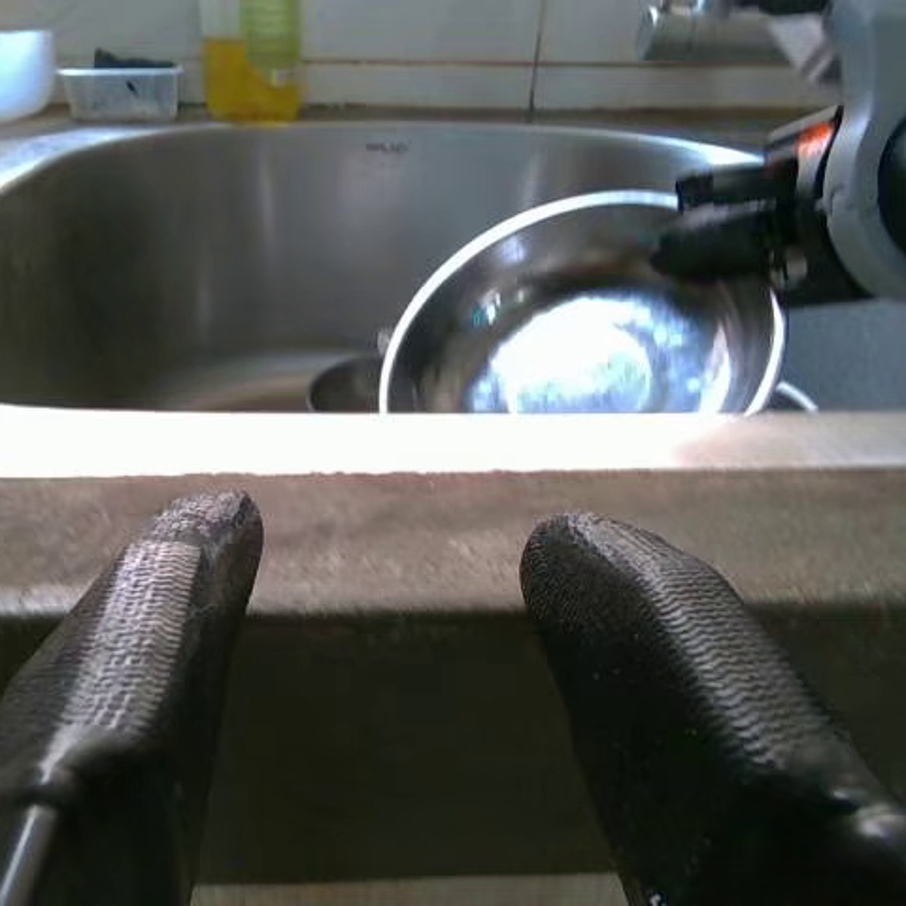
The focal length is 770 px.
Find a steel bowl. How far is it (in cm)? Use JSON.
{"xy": [552, 316], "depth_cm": 32.6}
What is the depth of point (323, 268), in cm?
59.6
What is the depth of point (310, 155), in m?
0.561
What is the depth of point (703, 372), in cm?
28.5
